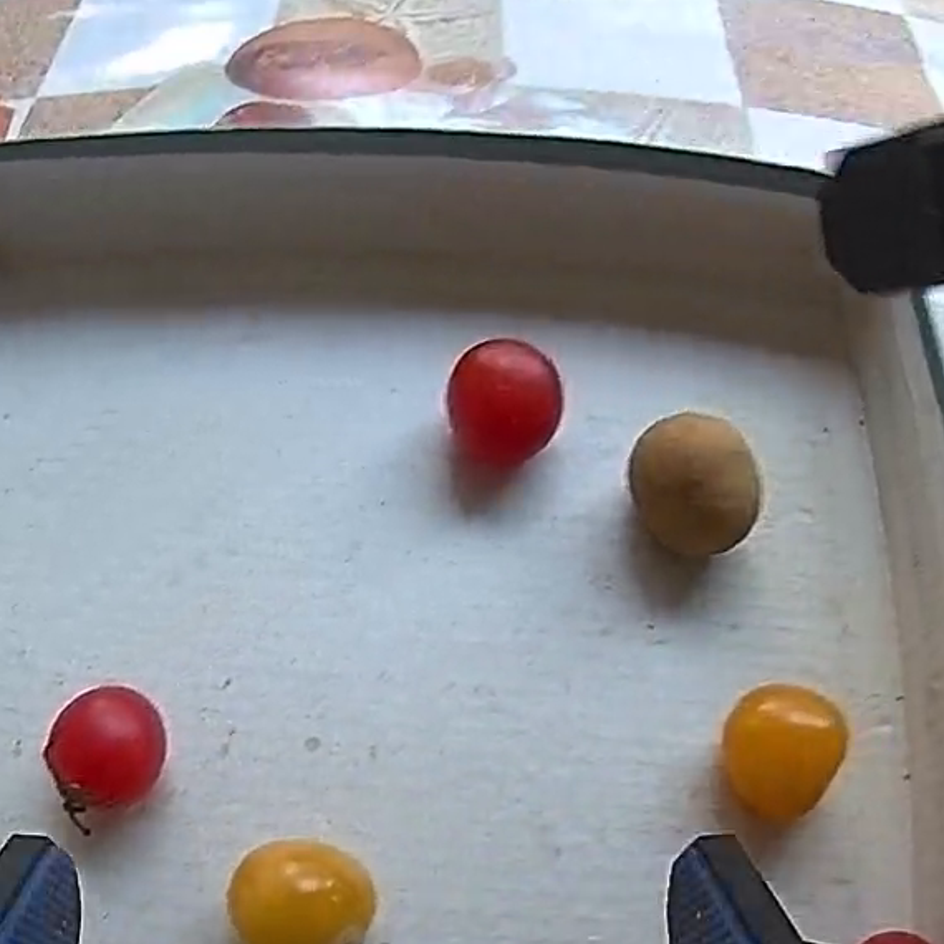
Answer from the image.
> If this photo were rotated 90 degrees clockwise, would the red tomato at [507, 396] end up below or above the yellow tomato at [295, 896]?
below
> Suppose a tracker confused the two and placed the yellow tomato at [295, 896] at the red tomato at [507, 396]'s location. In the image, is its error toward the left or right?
right
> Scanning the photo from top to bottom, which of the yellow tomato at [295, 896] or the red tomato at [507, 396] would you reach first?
the red tomato
